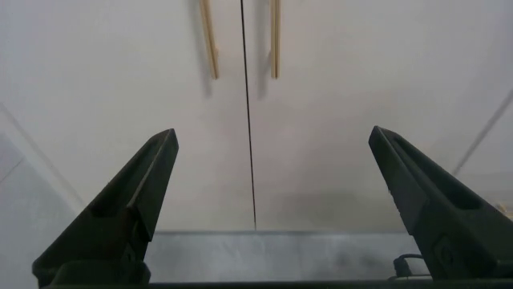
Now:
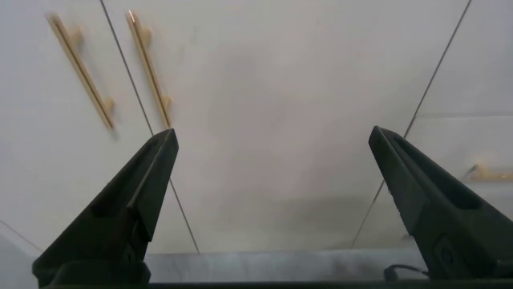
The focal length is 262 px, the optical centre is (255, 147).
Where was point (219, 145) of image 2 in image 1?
[319, 101]
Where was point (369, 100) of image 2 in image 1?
[492, 48]
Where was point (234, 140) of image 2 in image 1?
[337, 94]
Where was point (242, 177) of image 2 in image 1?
[330, 141]
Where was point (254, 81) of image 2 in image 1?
[382, 22]
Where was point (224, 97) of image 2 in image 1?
[344, 41]
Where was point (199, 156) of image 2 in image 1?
[294, 113]
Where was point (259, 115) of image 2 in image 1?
[373, 64]
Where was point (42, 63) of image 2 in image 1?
out of view
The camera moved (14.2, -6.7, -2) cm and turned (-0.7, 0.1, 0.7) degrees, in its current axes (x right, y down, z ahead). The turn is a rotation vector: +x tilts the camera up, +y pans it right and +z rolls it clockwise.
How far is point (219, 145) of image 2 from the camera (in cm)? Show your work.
In image 1: (319, 101)
Lens distortion: small
Without the rotation = (319, 101) rotated by (0.7, -0.1, -0.7) degrees = (318, 97)
Shift in x = 318 - 219 = 99 px
Pixels from centre = 318 - 255 = 63 px
Depth = (focal length * move right - pixels from centre * move ahead) / shift = (262 * 14.2 - 63 * (-2)) / 99 = (3720.4 - (-126)) / 99 = 3846.4 / 99 = 38.9 cm
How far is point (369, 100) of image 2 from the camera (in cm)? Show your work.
In image 1: (492, 48)
Lens distortion: too large to triangulate
Depth by eye ~ 33.3 cm
